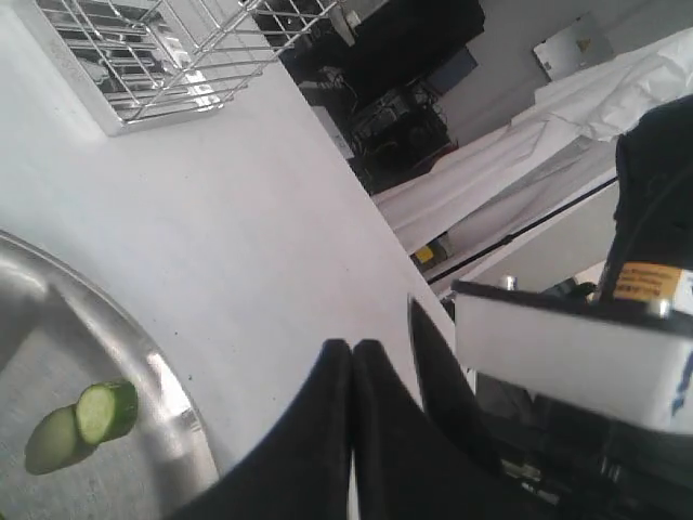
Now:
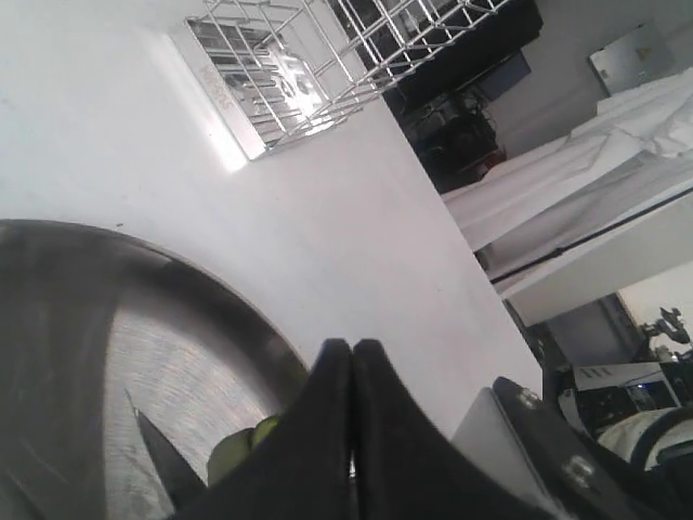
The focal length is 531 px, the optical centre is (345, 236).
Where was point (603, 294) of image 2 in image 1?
[559, 280]
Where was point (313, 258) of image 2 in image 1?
[183, 234]
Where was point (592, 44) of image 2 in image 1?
[535, 38]
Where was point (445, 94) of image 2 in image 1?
[395, 90]
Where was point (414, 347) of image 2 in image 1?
[306, 322]
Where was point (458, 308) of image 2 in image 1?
[368, 286]
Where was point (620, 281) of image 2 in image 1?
[573, 265]
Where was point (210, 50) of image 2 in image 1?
[57, 24]
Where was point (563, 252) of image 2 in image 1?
[513, 239]
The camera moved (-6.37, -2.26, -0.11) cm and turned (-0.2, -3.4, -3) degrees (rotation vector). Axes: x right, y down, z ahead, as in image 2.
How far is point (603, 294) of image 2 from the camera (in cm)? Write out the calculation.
In image 1: (559, 280)
Lens distortion: small
With the camera's turn undone = (559, 280) rotated by (0.2, 3.4, 3) degrees = (594, 292)
Disparity in x = 594 − 603 = -9 px, too small to triangulate
Depth by eye ≈ 349.6 cm
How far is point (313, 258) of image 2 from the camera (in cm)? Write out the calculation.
In image 1: (183, 234)
Lens distortion: small
With the camera's turn undone = (183, 234) rotated by (0.2, 3.4, 3) degrees = (217, 225)
Disparity in x = 217 − 313 = -96 px
Pixels from centre = 217 − 345 = -128 px
Depth = (focal length × move right − pixels from centre × move ahead) / disparity = (531 × (-6.37) − (-128) × (-0.11)) / (-96) = (-3382.47 − 14.08) / (-96) = -3396.55 / (-96) = 35.4 cm
